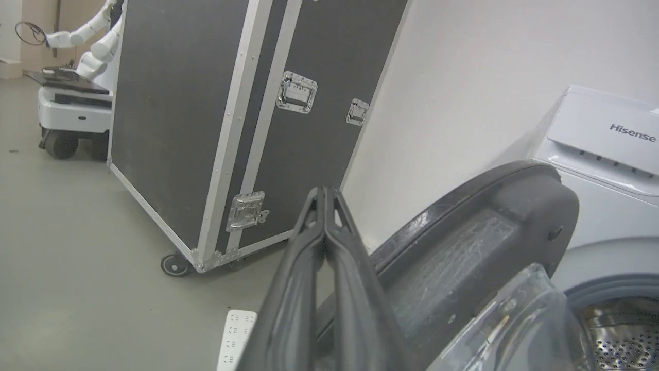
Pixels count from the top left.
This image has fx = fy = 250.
Of the white power strip at (233, 334) and the spot at pixel (475, 65), nearest the camera position is the white power strip at (233, 334).
The spot at pixel (166, 288) is farther from the camera than the black flight case at (205, 102) by 0.16 m.
Along the camera's viewing axis, the spot at pixel (153, 64) is 0.80 m out.
